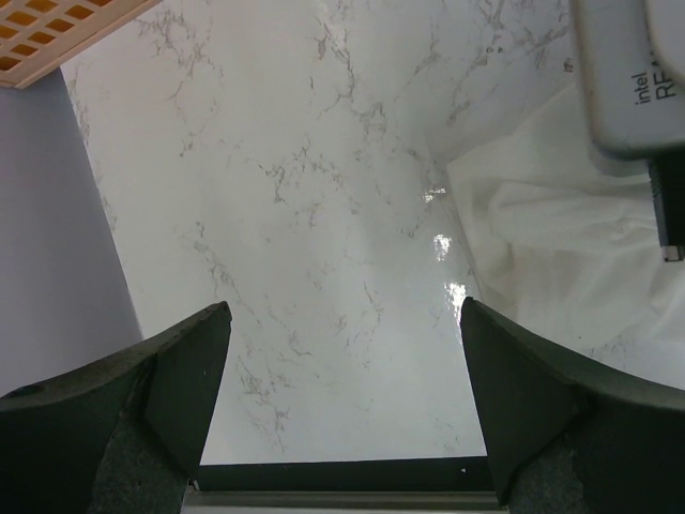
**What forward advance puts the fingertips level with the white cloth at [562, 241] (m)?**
Around 0.066 m.

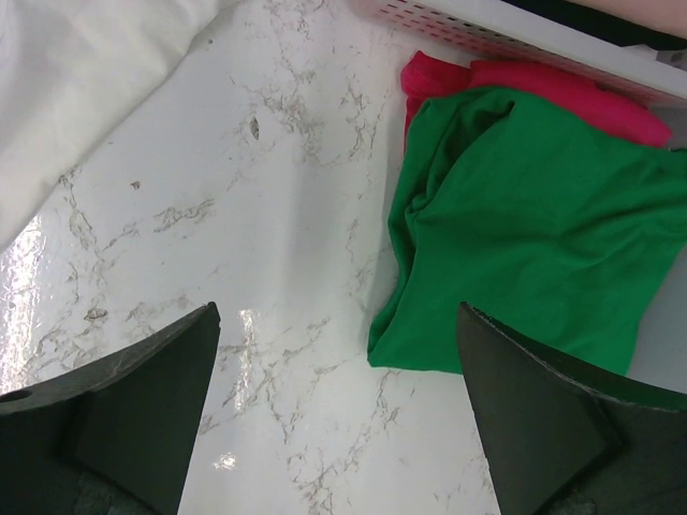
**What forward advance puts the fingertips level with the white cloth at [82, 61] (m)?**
Around 0.159 m.

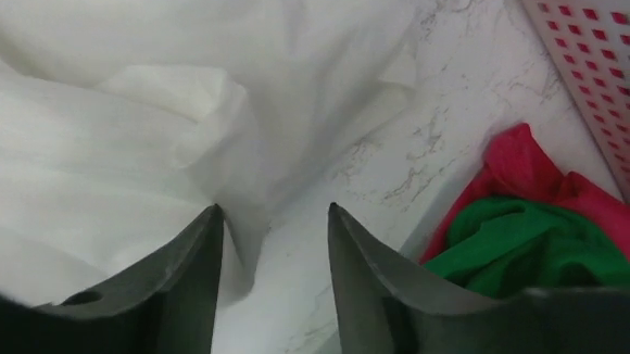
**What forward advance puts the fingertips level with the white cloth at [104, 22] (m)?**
Around 0.064 m.

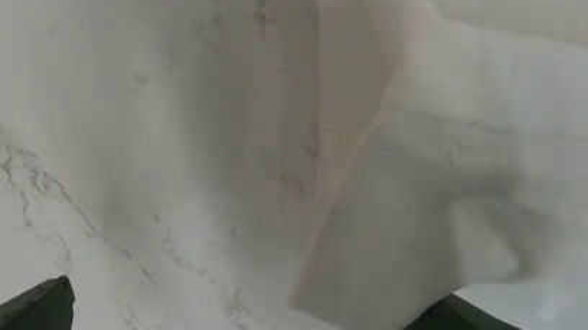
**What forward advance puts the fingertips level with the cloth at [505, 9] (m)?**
Around 0.021 m.

